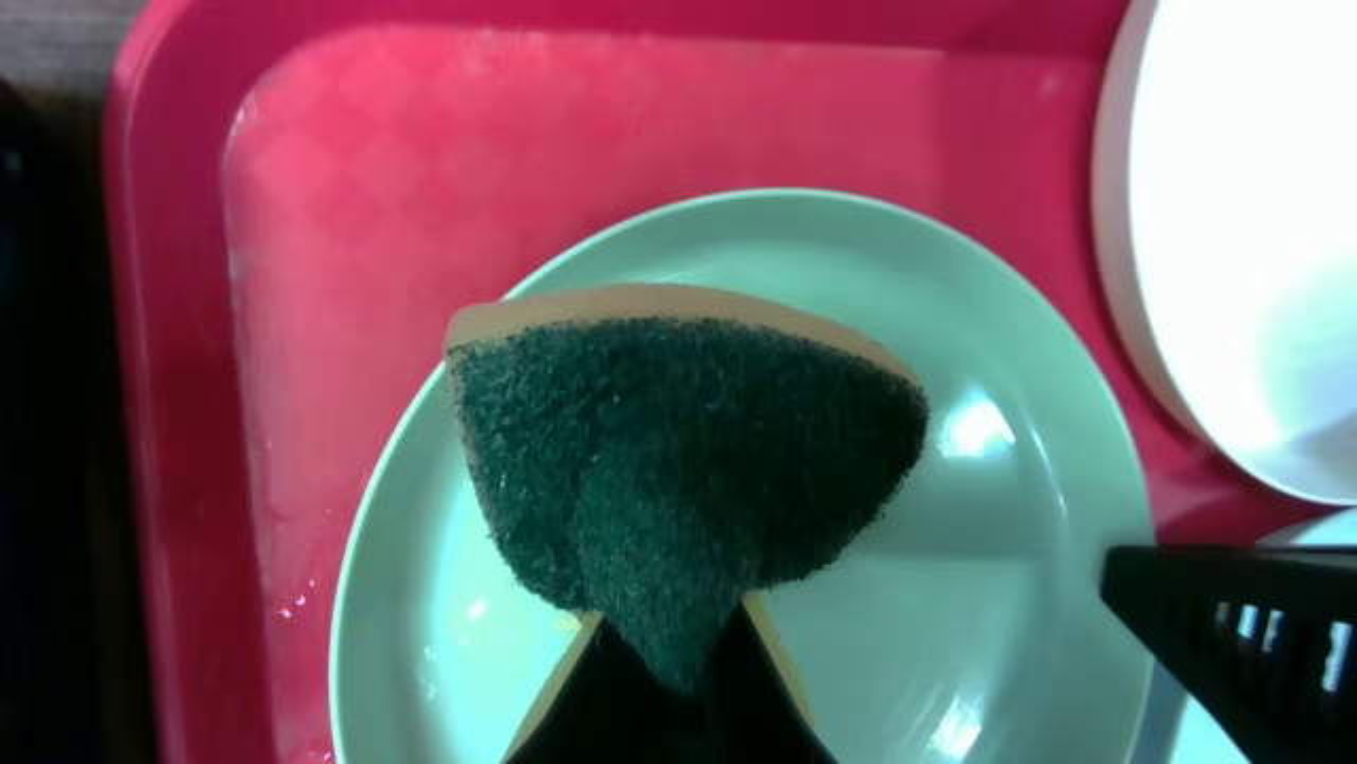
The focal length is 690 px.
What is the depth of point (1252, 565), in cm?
13.9
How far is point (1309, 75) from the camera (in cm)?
20.0
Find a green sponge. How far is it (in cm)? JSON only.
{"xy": [694, 446], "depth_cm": 7.7}
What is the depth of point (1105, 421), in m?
0.166
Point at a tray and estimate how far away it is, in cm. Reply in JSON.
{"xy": [369, 149], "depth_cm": 14.0}
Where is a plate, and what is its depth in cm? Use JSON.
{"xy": [967, 658], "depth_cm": 17.4}
